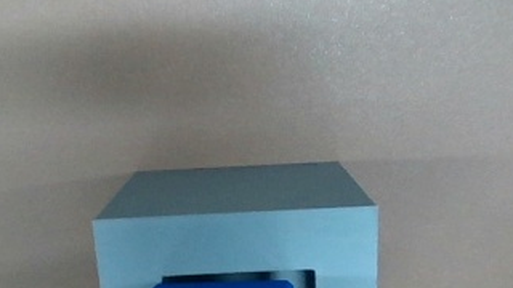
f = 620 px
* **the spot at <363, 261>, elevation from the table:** 3.0 in.
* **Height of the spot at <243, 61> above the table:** 0.0 in.
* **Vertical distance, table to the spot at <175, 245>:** 3.0 in.
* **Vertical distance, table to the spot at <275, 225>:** 3.0 in.
